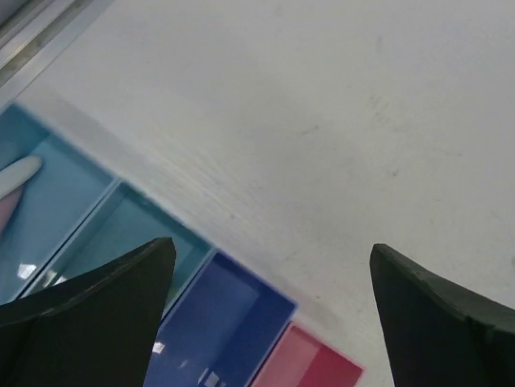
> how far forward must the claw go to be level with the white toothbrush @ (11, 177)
Roughly 90 millimeters.
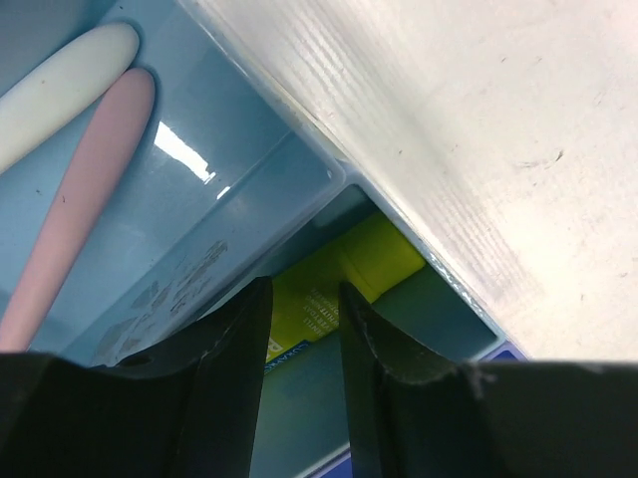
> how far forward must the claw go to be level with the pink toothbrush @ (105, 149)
Roughly 29 millimeters.
